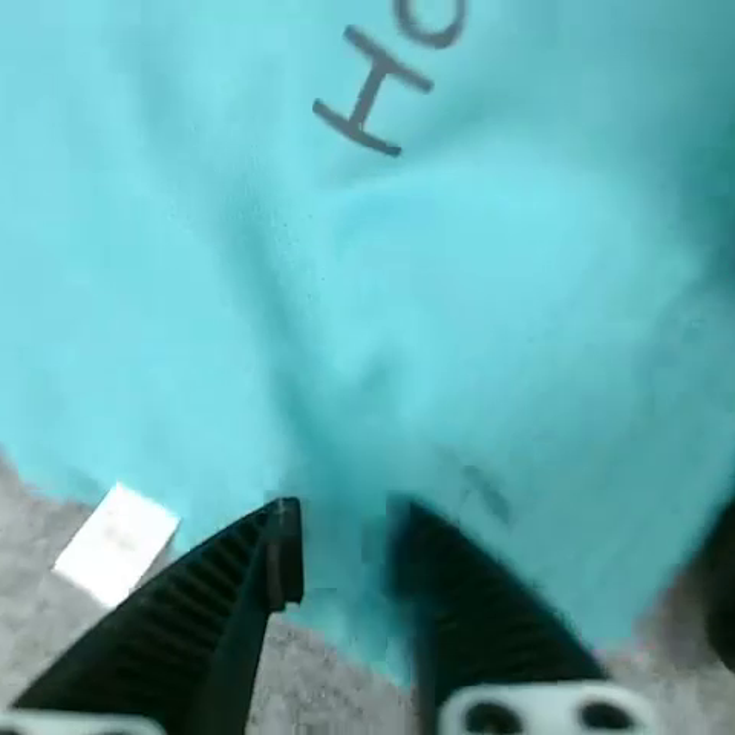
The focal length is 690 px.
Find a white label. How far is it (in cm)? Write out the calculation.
Pixel: (118, 539)
Edge pixels: (85, 522), (147, 569)
Span in pixels = sqrt((147 - 85)**2 + (569 - 522)**2) = 78 px
Actual span ~ 1.7 cm
Distance = focal length * actual span / span in pixels = 690 * 1.7 / 78 = 15.0 cm
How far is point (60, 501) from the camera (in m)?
0.147
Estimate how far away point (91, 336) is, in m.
0.127
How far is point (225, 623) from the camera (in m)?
0.091
